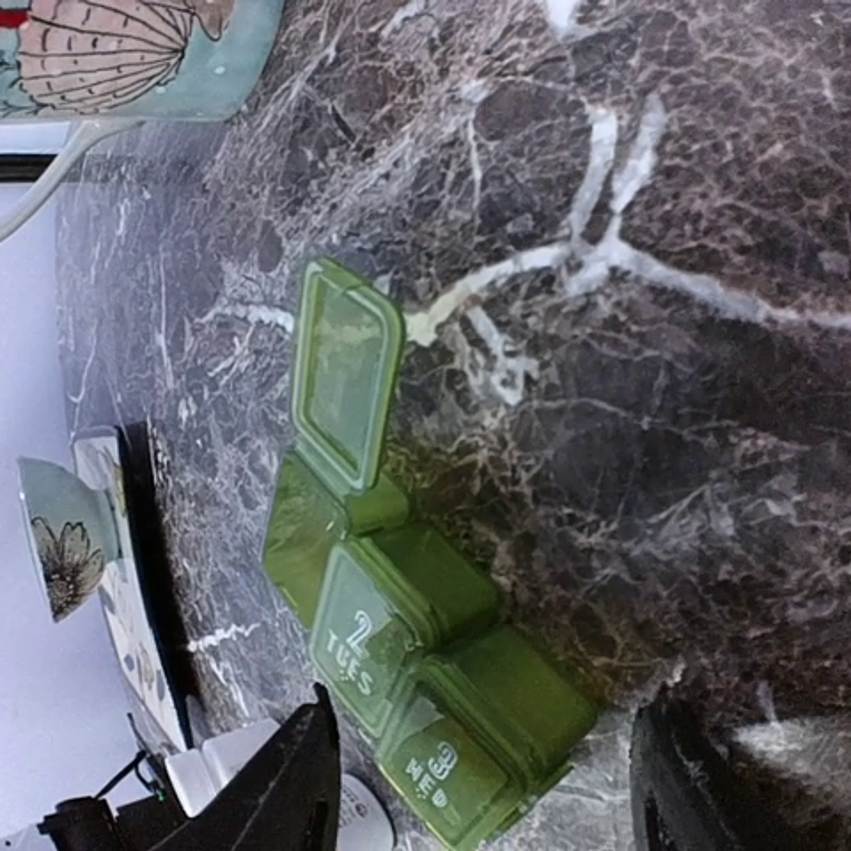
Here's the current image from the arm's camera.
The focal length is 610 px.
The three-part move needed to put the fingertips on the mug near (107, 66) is 11 cm left, 12 cm up and 10 cm forward.
